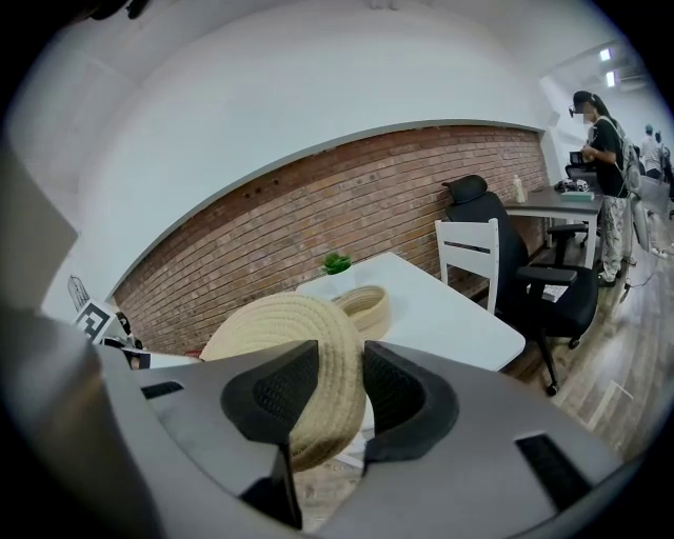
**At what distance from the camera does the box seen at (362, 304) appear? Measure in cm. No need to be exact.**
It's roughly 45 cm from the lens.

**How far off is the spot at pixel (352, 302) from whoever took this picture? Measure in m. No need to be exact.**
It's about 0.45 m away.

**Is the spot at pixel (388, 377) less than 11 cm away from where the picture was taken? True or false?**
true

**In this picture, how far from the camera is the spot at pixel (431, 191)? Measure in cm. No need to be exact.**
Around 91 cm.

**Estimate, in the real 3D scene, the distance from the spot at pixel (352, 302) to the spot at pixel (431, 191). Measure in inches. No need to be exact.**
The distance is about 37 in.

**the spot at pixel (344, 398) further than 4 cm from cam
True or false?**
true

